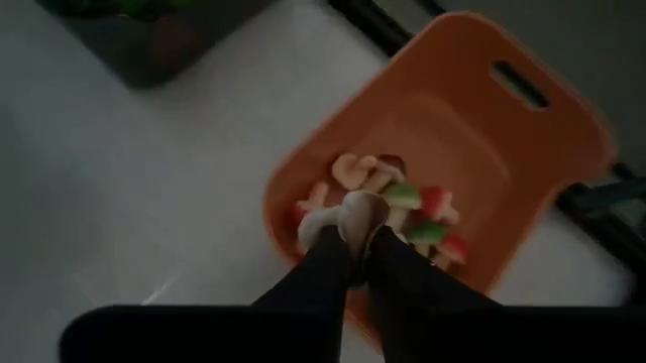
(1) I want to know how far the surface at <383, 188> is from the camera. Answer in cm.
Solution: 24.1 cm
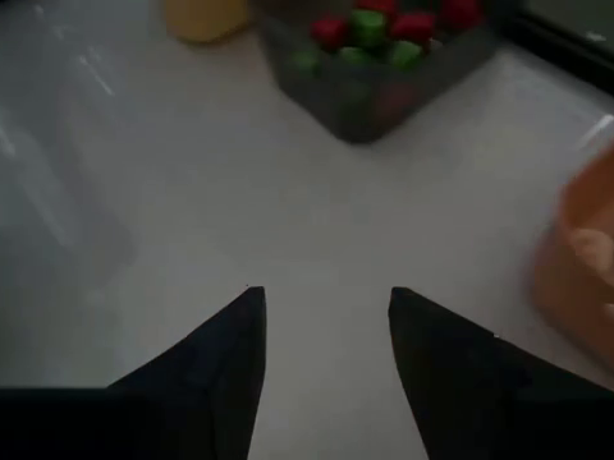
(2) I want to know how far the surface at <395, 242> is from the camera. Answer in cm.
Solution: 27.6 cm
